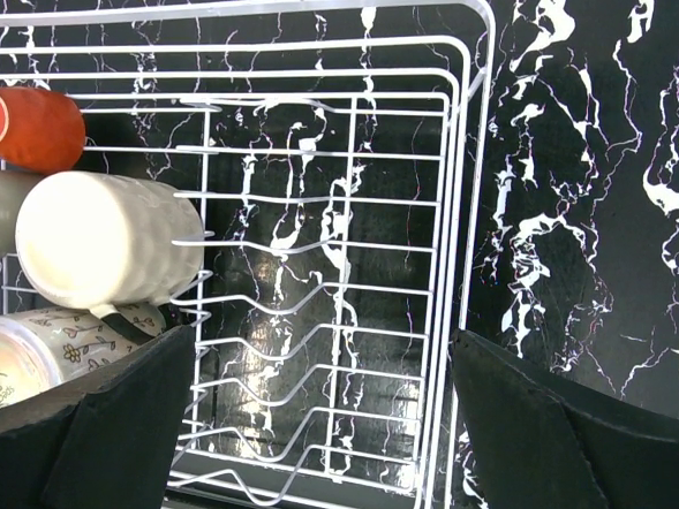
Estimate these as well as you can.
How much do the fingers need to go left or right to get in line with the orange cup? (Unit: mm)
left by 205 mm
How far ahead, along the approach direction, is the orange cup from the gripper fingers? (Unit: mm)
207 mm
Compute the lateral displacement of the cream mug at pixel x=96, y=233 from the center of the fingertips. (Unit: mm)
left by 130 mm
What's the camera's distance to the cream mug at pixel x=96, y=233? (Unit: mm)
258 mm
